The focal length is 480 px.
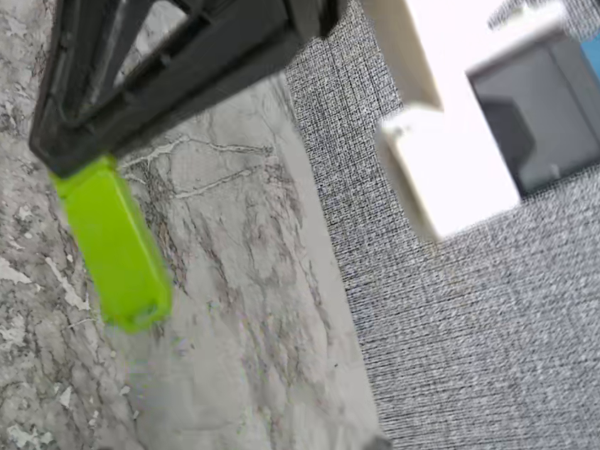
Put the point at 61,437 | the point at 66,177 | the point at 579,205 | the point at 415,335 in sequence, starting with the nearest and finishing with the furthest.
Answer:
1. the point at 66,177
2. the point at 61,437
3. the point at 579,205
4. the point at 415,335

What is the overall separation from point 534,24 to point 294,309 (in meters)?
0.484

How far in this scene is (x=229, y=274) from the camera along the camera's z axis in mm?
505

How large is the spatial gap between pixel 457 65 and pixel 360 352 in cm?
57.7

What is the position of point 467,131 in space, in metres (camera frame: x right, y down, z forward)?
(0.037, -0.020, 0.111)

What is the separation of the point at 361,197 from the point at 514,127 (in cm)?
60.3

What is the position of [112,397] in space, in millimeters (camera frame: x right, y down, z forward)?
(-144, 122, 352)

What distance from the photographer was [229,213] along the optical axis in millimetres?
541

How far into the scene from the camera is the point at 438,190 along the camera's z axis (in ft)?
0.358

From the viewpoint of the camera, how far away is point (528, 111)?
113mm

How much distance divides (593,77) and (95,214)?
12.6 cm

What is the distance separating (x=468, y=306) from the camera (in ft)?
2.066

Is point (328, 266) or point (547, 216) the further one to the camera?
point (328, 266)

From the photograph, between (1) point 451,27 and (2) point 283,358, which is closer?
(1) point 451,27

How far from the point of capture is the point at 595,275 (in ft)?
1.849

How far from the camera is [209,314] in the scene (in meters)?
0.462

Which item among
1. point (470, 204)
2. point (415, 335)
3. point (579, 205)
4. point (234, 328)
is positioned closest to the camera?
point (470, 204)

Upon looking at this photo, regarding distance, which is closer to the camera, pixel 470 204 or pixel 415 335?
pixel 470 204

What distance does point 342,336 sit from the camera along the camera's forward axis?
2.076 ft

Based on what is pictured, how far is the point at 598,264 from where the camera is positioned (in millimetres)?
562

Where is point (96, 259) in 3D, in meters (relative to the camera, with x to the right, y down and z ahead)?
(-0.057, 0.009, 0.126)

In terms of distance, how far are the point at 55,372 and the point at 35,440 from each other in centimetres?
4.2

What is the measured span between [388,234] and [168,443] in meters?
0.415
